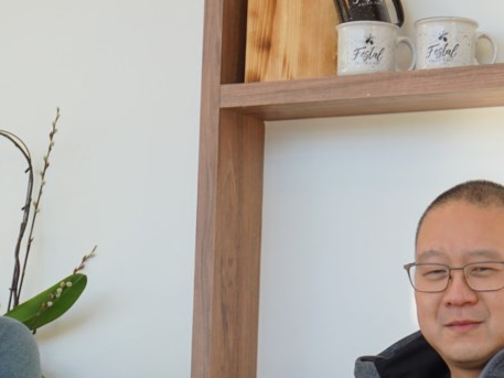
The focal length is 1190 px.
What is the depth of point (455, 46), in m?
2.289
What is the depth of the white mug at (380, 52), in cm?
235.0
